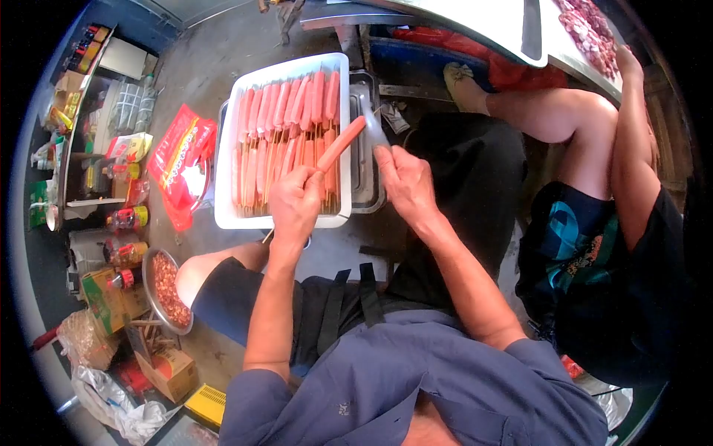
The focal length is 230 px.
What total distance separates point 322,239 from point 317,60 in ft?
1.837

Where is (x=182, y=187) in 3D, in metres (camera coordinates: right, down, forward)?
(-0.540, -0.130, 0.553)

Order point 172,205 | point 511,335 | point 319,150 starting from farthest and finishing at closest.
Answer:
point 172,205 → point 319,150 → point 511,335

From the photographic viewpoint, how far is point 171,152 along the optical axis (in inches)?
21.53

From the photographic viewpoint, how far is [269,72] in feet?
1.329

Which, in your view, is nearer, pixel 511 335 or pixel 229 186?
pixel 511 335

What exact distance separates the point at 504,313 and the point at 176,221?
2.903 ft

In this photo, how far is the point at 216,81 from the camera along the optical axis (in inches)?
29.12

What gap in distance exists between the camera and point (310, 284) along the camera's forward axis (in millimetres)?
468

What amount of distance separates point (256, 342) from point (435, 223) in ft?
1.035

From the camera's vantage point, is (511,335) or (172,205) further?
(172,205)

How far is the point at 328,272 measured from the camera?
0.750 meters

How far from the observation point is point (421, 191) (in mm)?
292

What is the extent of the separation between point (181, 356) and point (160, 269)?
0.595 m

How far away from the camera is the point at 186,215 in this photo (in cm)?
57.0

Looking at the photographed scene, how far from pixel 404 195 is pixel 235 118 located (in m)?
0.397

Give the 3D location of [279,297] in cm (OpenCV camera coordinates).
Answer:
(-10.8, 9.8, 30.4)

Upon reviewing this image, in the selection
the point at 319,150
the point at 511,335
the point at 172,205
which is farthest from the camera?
the point at 172,205

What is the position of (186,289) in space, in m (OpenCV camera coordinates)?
(-0.301, 0.108, 0.313)

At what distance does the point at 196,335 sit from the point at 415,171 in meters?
1.343

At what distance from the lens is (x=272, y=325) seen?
0.991ft

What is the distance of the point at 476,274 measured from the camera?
29.1 centimetres
